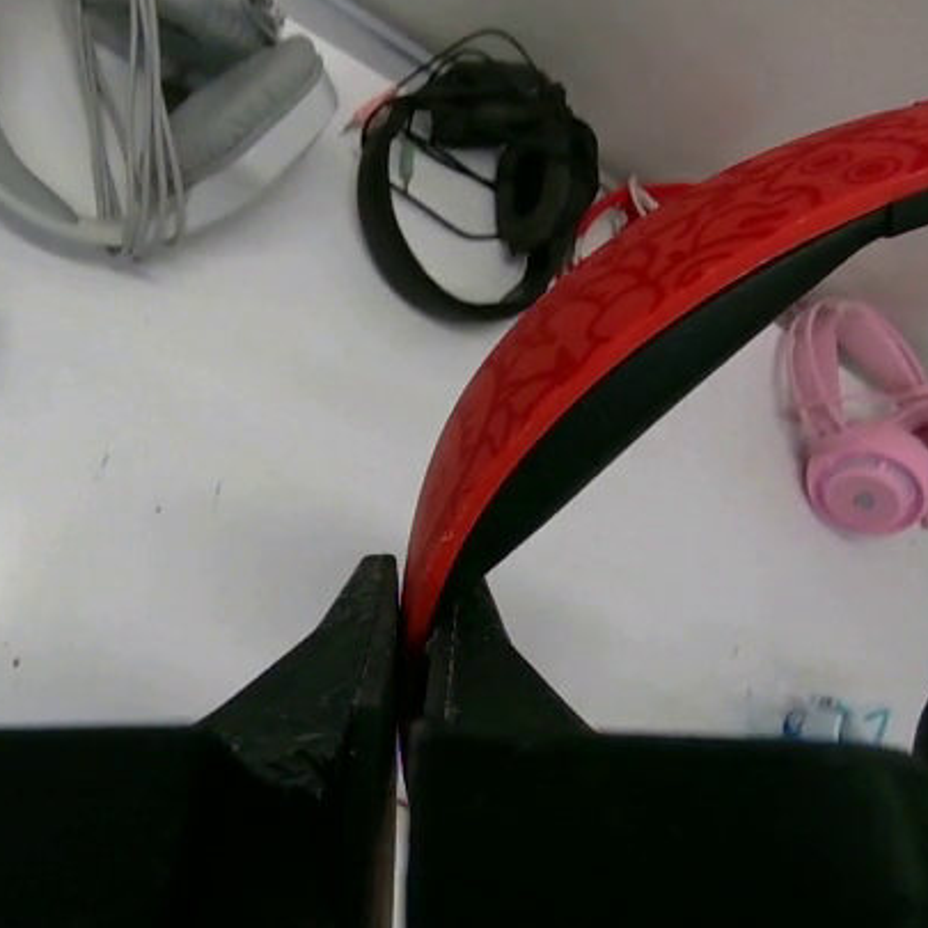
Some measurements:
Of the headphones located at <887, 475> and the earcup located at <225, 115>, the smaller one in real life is the earcup.
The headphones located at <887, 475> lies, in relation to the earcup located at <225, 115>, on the right side of it in the image.
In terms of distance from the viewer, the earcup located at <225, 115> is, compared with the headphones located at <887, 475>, closer.
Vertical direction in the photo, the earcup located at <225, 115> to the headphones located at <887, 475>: down.
